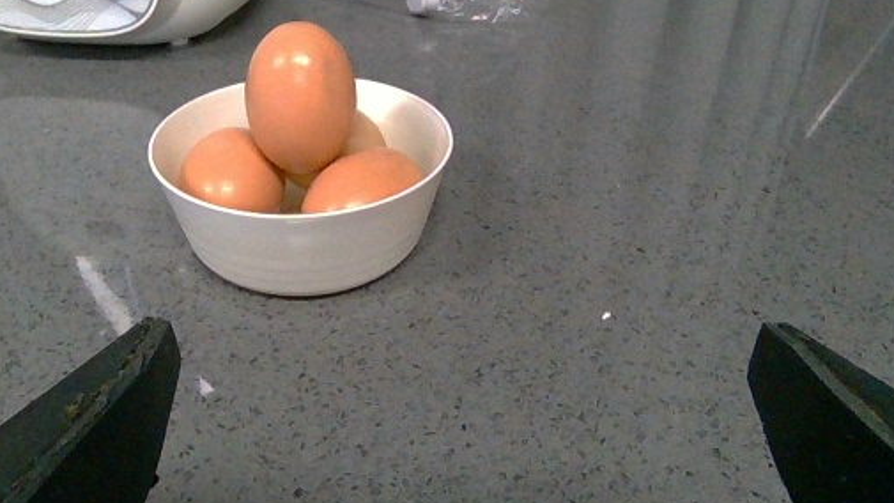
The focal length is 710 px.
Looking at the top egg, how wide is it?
About 1.6in

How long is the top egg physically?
About 2.3in

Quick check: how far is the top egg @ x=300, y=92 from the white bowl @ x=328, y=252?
About 2.4in

